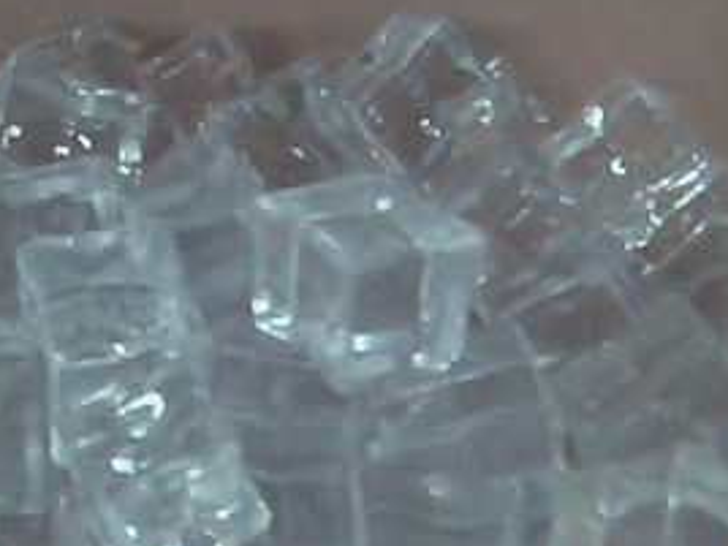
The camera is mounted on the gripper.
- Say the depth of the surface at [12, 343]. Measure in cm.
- 16.3cm
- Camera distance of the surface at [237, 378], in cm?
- 16.7cm
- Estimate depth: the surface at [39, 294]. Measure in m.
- 0.166m
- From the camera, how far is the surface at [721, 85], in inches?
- 8.3in
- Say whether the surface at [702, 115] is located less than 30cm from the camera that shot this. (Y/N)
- Y
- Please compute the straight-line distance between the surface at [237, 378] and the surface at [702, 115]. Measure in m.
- 0.095m
